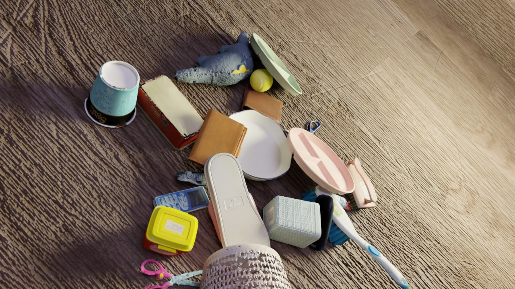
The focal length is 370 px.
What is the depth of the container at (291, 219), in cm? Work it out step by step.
Opposite edges: (263, 221), (320, 221)
Real size across the view ≈ 13.4 cm
Size in pixels = 320 - 263 = 57 px
Depth = focal length * real size / size in pixels = 370 * 13.4 / 57 = 87.0 cm
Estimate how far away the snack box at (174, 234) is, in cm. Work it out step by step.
Opposite edges: (147, 225), (195, 240)
Real size across the view ≈ 9.6 cm
Size in pixels = sqrt((195 - 147)^2 + (240 - 225)^2) = 50 px
Depth = focal length * real size / size in pixels = 370 * 9.6 / 50 = 71.0 cm
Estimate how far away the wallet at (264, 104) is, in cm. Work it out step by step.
Opposite edges: (243, 96), (282, 111)
Real size across the view ≈ 11.8 cm
Size in pixels = sqrt((282 - 243)^2 + (111 - 96)^2) = 42 px
Depth = focal length * real size / size in pixels = 370 * 11.8 / 42 = 104.0 cm
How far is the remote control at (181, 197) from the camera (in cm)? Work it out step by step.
Opposite edges: (155, 206), (207, 193)
Real size across the view ≈ 11.3 cm
Size in pixels = sqrt((207 - 155)^2 + (206 - 193)^2) = 54 px
Depth = focal length * real size / size in pixels = 370 * 11.3 / 54 = 77.4 cm
